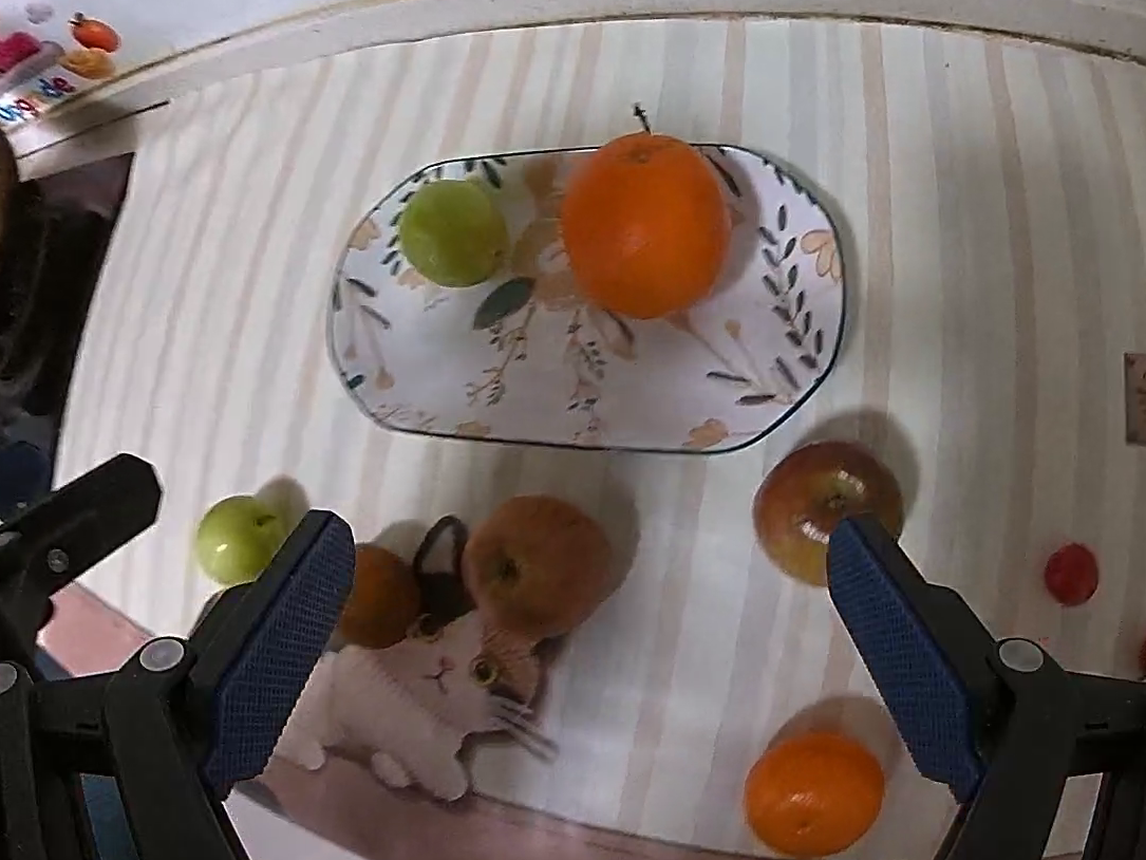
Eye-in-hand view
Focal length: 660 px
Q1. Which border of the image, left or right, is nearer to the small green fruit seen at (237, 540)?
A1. Left

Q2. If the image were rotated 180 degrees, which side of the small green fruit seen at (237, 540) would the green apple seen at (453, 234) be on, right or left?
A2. Left

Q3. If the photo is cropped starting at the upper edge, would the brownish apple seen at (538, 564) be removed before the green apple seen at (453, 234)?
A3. No

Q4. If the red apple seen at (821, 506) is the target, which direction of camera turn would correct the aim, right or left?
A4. Right

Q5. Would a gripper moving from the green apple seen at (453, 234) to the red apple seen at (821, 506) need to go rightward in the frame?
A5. Yes

